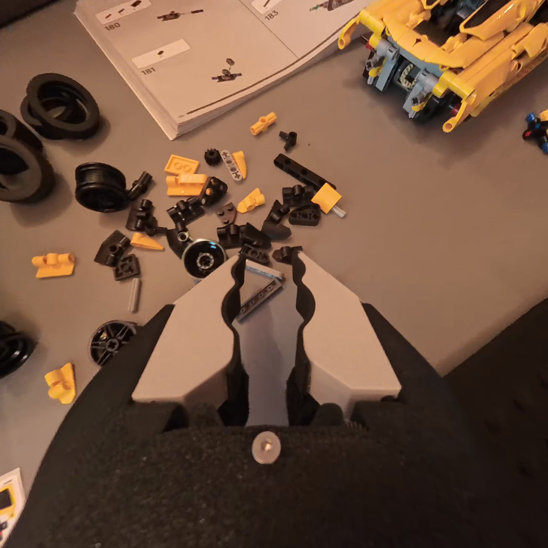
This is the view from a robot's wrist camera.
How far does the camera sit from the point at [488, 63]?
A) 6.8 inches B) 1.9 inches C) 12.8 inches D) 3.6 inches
A
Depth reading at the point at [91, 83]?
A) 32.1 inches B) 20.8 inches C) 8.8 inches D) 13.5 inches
C
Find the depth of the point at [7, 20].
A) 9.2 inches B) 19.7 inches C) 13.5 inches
A
